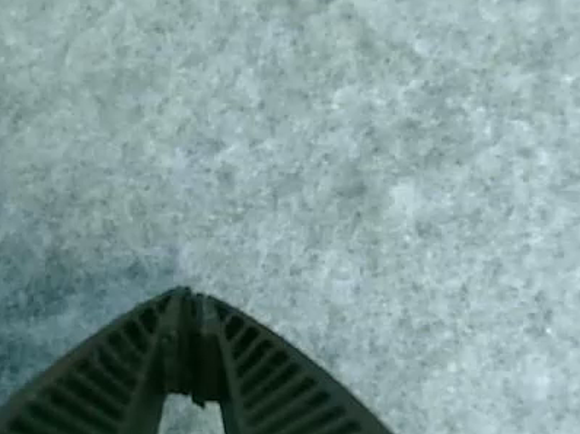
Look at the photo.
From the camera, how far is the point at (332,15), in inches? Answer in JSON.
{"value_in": 5.6}
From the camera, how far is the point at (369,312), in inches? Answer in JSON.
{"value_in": 5.4}
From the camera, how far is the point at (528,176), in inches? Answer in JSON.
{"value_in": 5.6}
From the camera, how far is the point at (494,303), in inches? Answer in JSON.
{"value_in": 5.5}
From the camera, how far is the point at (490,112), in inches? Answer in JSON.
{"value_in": 5.6}
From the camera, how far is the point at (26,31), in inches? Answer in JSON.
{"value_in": 5.5}
